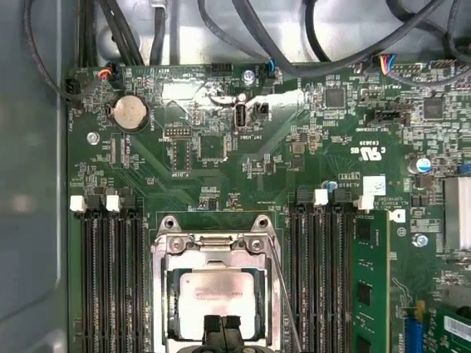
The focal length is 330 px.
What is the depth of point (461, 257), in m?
0.192
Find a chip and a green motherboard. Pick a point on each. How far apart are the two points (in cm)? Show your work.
Chip: pixel (433, 104), depth ≈ 19.3 cm
Green motherboard: pixel (344, 158), depth ≈ 19.5 cm
Difference across the image ≈ 6.2 cm
Depth difference = 19.5 − 19.3 = 0.2 cm
Straight-line distance = √(difference across the image² + depth difference²) = √(6.2² + 0.2²) = 6.2 cm
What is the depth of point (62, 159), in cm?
19.8
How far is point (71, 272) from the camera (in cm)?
19.8
